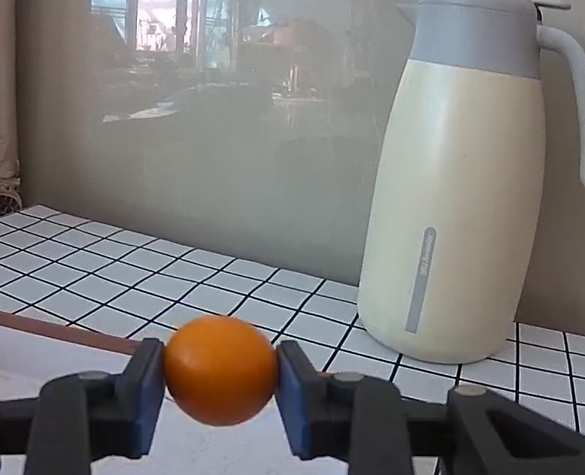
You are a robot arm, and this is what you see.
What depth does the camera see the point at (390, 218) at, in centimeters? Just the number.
41

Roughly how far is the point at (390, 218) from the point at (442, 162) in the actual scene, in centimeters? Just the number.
6

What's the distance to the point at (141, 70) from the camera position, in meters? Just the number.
0.61

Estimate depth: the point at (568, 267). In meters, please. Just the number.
0.50

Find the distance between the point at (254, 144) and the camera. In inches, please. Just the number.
23

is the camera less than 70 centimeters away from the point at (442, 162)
Yes

